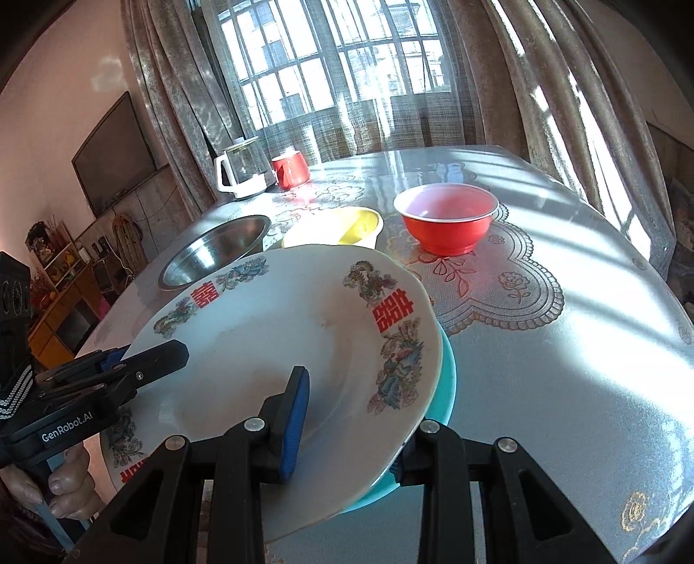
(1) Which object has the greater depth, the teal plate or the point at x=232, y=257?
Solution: The point at x=232, y=257.
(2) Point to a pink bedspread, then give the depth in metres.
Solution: Not in view.
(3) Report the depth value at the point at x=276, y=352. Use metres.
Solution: 0.162m.
